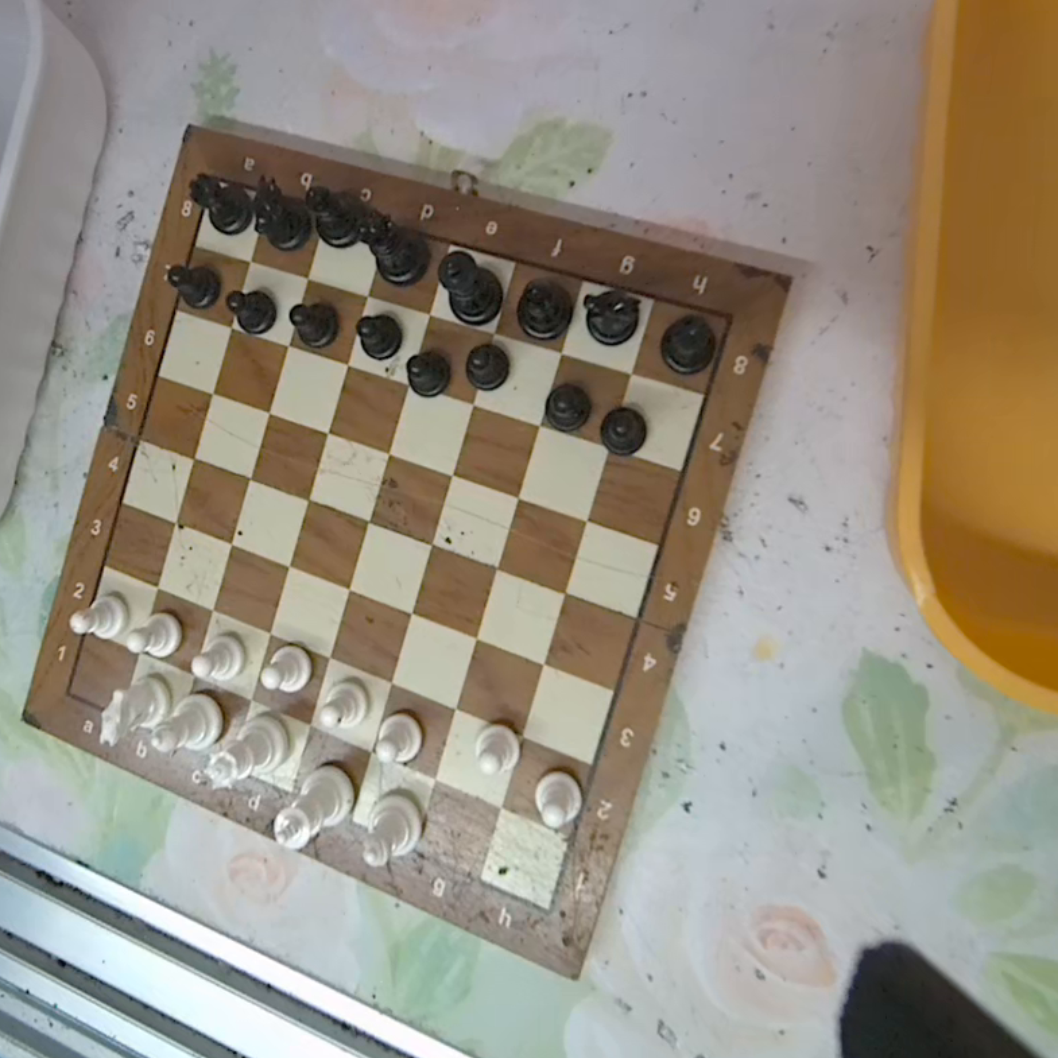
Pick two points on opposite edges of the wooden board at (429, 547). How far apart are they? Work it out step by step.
True size ≈ 23.7 cm
Edges: (98, 450), (686, 622)
Size in pixels = √((686 - 98)² + (622 - 450)²) = 613 px
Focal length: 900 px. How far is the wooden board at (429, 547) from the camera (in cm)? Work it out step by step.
Depth = focal length · true size / size in pixels = 900 · 23.7 / 613 = 34.8 cm
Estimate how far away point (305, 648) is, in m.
0.345
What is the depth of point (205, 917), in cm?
37.1
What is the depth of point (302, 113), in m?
0.371
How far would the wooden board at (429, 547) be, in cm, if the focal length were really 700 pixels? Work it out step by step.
Depth = focal length · true size / size in pixels = 700 · 23.7 / 613 = 27.1 cm
